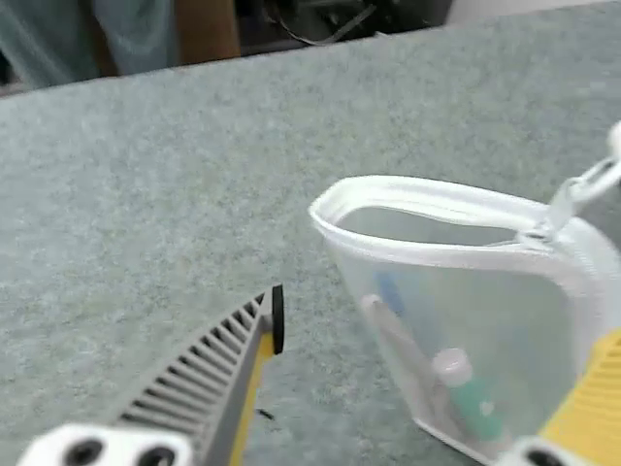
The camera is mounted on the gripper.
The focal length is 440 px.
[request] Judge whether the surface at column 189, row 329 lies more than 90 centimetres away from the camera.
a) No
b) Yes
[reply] a)
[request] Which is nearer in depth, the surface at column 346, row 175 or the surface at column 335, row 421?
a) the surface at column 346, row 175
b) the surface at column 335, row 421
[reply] b)
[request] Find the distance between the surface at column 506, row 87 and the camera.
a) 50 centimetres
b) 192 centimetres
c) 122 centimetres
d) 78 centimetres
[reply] a)
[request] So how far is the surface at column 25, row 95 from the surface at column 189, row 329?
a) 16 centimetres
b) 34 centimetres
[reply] b)
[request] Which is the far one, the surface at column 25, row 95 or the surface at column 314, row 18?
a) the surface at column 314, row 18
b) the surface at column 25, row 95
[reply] a)
